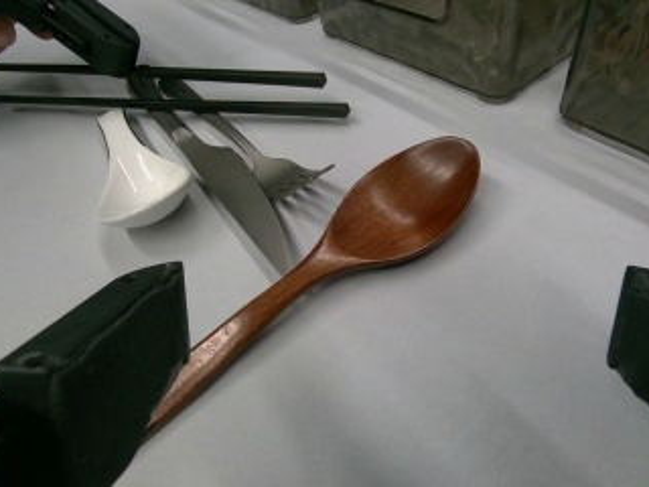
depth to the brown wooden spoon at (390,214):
161 millimetres.
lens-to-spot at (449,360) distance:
133 millimetres.
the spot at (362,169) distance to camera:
198 millimetres.
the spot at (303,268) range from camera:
156 millimetres.
